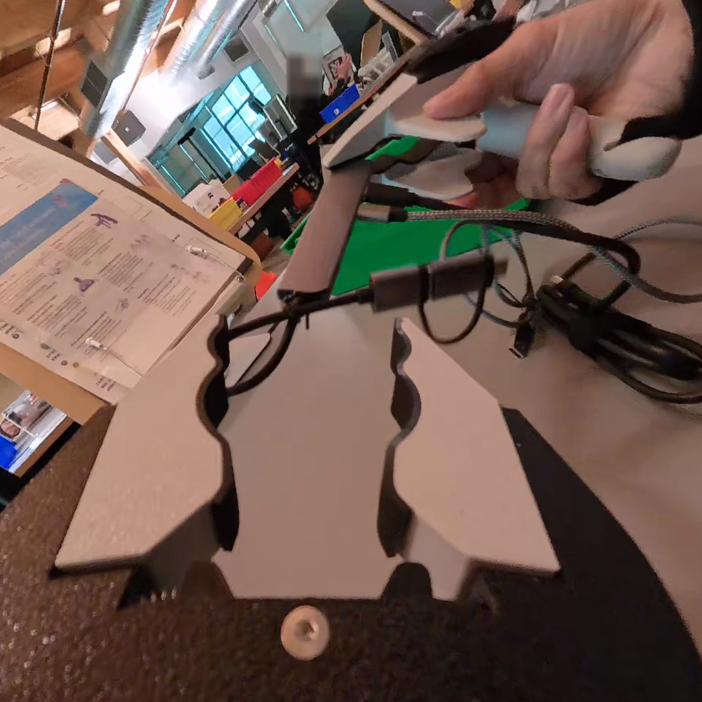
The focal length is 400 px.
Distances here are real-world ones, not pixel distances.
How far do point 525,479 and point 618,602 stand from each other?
22 mm

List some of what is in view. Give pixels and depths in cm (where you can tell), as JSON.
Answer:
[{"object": "silver plug", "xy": [383, 212], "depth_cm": 20.4}, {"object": "green sheet", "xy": [389, 246], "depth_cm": 47.0}, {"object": "coiled black cable", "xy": [634, 348]}, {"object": "adapter", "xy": [435, 285], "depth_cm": 15.2}, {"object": "grey table", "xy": [603, 476], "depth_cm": 20.1}, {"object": "long grey hub", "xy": [322, 236], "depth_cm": 18.3}]

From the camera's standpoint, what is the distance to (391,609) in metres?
0.05

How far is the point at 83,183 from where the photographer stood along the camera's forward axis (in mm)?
538

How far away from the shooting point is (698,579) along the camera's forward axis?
15.7 cm

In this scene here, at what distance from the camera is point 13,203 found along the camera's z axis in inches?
19.15

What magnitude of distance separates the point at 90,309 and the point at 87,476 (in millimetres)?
483

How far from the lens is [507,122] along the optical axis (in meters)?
0.23

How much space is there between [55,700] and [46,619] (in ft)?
0.04

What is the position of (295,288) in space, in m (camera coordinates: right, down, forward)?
(-0.024, -0.026, 0.162)

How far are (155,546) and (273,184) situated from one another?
8.378ft

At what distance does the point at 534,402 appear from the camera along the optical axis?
254 millimetres

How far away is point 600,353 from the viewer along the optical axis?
24.4 centimetres

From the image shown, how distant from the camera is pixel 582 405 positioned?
0.23 meters

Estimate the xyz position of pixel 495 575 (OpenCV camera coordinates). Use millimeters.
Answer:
(22, 34, 63)
